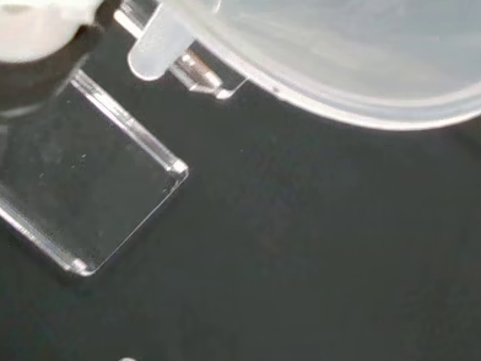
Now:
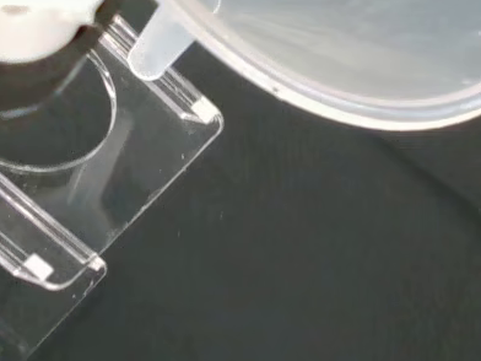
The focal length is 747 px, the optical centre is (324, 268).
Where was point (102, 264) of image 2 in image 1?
[184, 168]
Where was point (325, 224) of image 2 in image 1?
[360, 151]
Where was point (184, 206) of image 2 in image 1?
[246, 128]
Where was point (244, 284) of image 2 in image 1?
[296, 194]
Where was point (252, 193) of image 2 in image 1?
[299, 121]
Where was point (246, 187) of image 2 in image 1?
[294, 116]
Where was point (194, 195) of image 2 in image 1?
[253, 120]
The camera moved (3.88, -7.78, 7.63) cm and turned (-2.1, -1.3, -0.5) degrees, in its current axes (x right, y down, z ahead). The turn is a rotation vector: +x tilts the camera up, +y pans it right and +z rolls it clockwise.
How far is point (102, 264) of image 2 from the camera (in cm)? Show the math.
Same point in image 1: (184, 168)
Lens distortion: small
Corrected for the turn = (184, 168) rotated by (2.1, 1.3, 0.5) degrees = (202, 139)
Shift in y = 139 - 264 = -125 px
Pixels from centre = 139 - 268 = -129 px
Depth = (focal length · move down - pixels from centre · move ahead) / shift = (747 · (-7.78) - (-129) · 7.63) / (-125) = (-5811.66 - (-984.27)) / (-125) = -4827.39 / (-125) = 38.6 cm
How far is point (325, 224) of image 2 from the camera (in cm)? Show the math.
Same point in image 1: (360, 151)
Lens distortion: small
Corrected for the turn = (360, 151) rotated by (2.1, 1.3, 0.5) degrees = (378, 123)
Shift in y = 123 - 224 = -101 px
Pixels from centre = 123 - 268 = -145 px
Depth = (focal length · move down - pixels from centre · move ahead) / shift = (747 · (-7.78) - (-145) · 7.63) / (-101) = (-5811.66 - (-1106.35)) / (-101) = -4705.31 / (-101) = 46.6 cm
